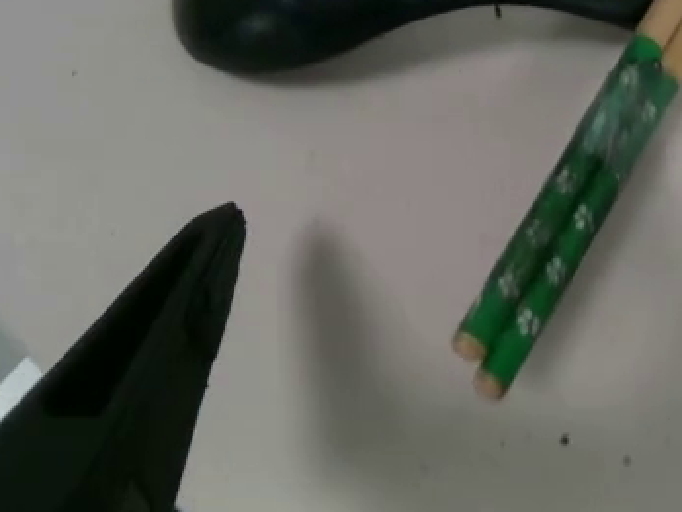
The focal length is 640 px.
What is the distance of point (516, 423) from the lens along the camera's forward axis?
5.92 inches

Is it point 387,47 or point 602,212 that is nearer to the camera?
point 602,212

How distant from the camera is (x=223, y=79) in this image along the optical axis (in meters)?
0.167

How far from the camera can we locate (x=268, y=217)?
0.535 ft

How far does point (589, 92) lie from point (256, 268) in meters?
0.095

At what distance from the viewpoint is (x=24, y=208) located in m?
0.173

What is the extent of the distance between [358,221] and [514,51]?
5.9 cm

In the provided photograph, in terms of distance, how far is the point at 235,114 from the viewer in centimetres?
16.6

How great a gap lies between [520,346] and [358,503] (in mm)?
63

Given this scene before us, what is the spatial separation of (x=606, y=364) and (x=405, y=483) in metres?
0.057

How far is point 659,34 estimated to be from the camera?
12.6cm

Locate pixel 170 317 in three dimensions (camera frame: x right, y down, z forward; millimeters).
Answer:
(-23, 8, 91)

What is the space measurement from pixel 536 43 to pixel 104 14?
112 millimetres

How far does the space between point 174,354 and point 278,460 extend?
7.8 centimetres

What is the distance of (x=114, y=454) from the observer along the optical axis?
0.246 feet

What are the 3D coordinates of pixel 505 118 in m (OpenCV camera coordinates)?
(0.041, -0.035, 0.155)

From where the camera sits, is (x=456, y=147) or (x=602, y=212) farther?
(x=456, y=147)

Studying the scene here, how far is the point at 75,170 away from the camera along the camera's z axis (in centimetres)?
17.2

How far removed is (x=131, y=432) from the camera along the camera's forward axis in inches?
3.11

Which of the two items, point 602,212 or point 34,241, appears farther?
point 34,241

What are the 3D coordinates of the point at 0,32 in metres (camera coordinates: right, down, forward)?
(-0.087, -0.058, 0.177)
